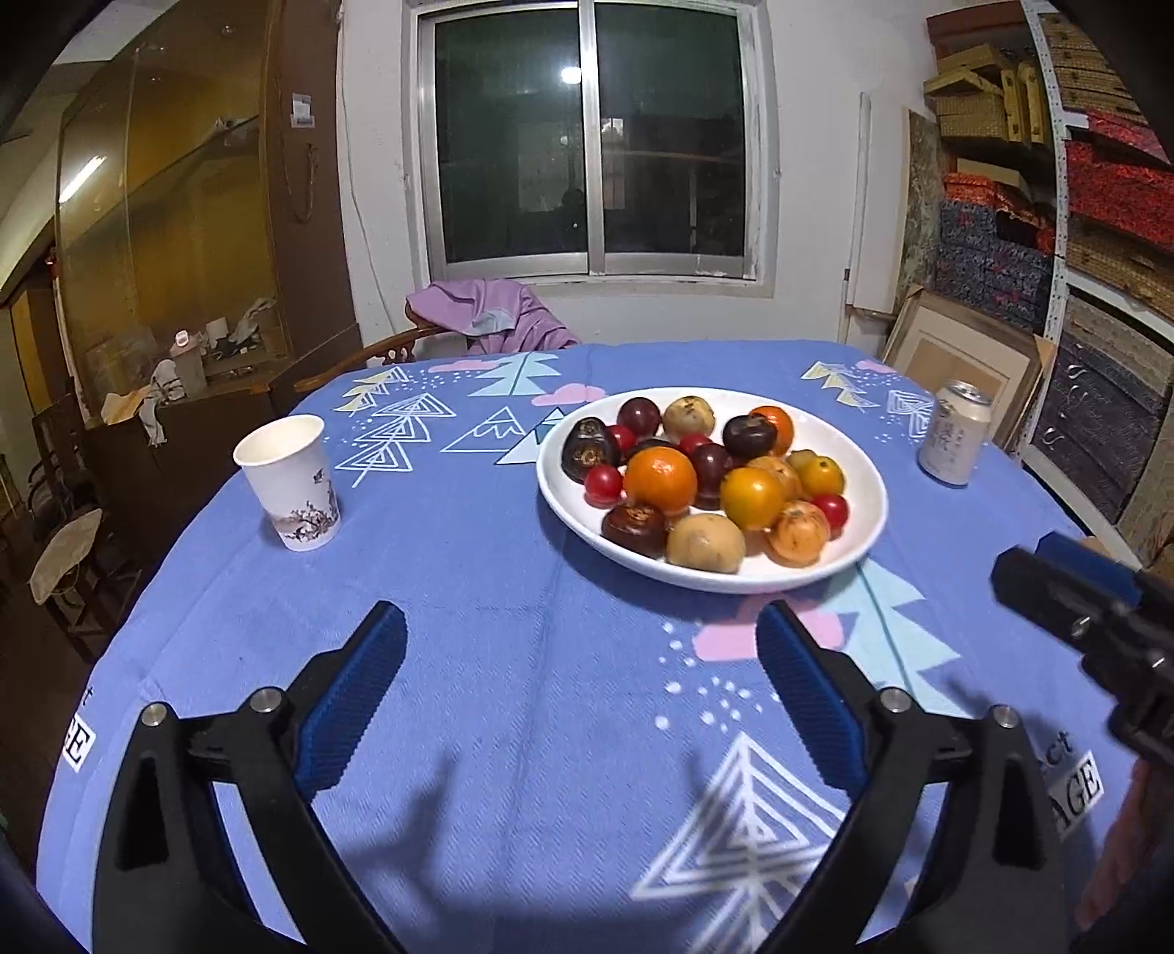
Prompt: With the gripper fingers opening to 77 millimetres, is the big orange at pixel (662, 478) narrow enough to fit between them?
Response: Yes

Prompt: left or right: which way must the white plate at pixel (808, 432) shift to be centred horizontally in the frame?
Response: Left

Prompt: Please state how far the big orange at pixel (662, 478) has to travel left/right, up/down and forward/back, in directions relative to the camera, to get to the dark brown fruit at pixel (637, 528). A rough figure will do.
Response: Left by 17 millimetres, down by 28 millimetres, back by 16 millimetres

